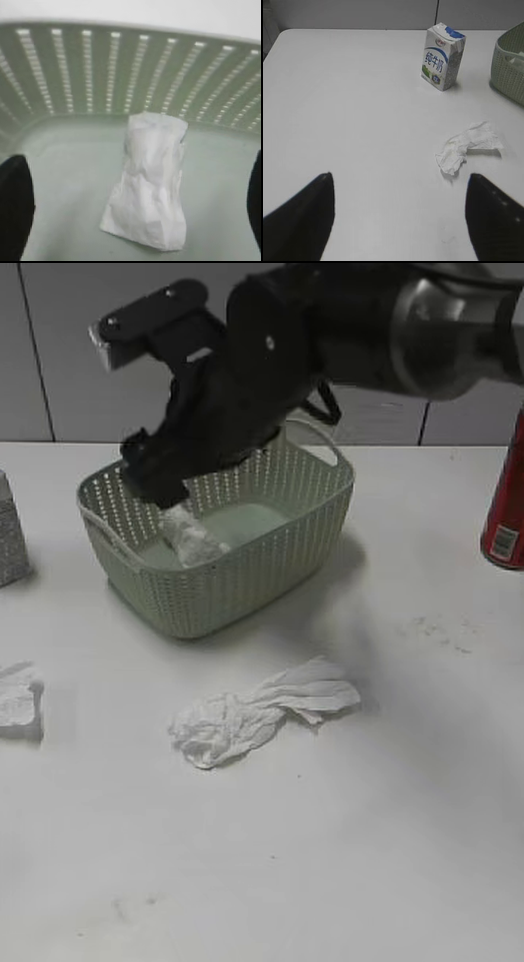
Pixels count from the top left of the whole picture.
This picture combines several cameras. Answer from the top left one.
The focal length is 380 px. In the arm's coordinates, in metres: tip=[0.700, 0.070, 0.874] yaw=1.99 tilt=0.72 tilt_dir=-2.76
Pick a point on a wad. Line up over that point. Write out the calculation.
Wad: pixel (139, 165)
Where the gripper would land: (136, 198)
Offset right in the image ≈ 0.002 m
Offset up in the image ≈ 0.017 m
Image right, in the arm's axes = (cos(yaw), sin(yaw)) = (cos(1.99), sin(1.99)) = (-0.407, 0.913)
Image up, in the arm's axes = (-sin(yaw), cos(yaw)) = (-0.913, -0.407)
Move = offset right × image right + offset up × image up = 0.002 × (-0.407, 0.913) + 0.017 × (-0.913, -0.407) = (-0.016, -0.005) m
Target = tip + move = (0.700, 0.070) + (-0.016, -0.005) = (0.684, 0.065) m
Distance to move = √((-0.016)² + (-0.005)²) = 0.017 m
Already lined up (within 0.02 m)? 0.017 < 0.02, so yes
